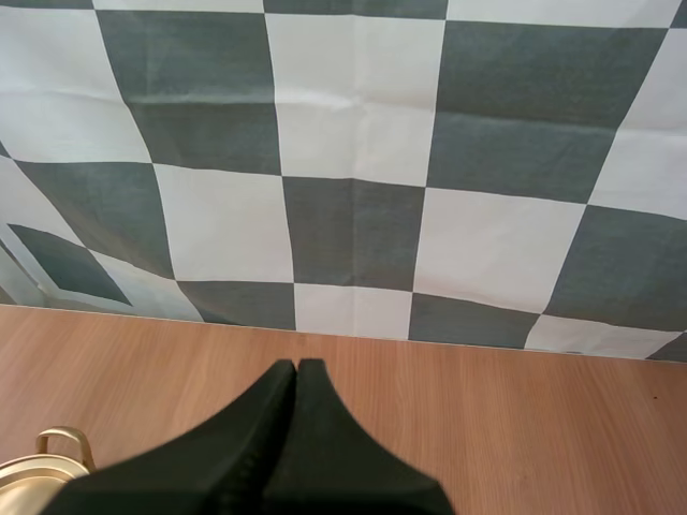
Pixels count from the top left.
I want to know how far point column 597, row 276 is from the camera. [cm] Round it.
45 centimetres
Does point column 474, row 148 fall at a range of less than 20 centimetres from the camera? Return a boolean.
False
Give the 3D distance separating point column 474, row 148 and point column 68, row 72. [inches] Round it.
16 inches
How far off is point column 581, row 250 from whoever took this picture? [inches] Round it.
17 inches
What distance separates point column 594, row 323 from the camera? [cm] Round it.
50 centimetres
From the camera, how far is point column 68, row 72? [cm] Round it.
41 centimetres
